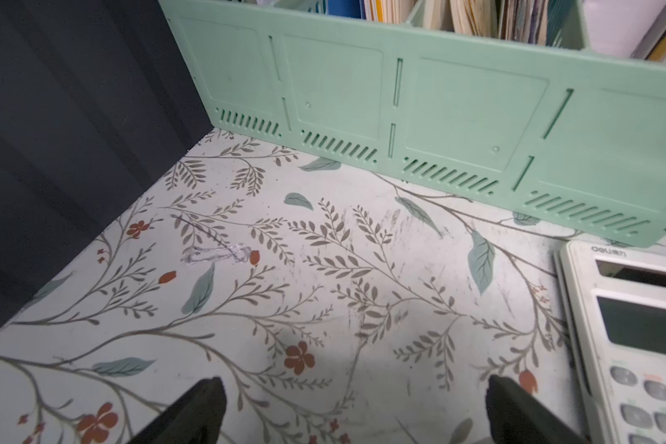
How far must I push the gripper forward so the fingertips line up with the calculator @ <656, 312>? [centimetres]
3.8
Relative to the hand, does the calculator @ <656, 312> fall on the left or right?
right
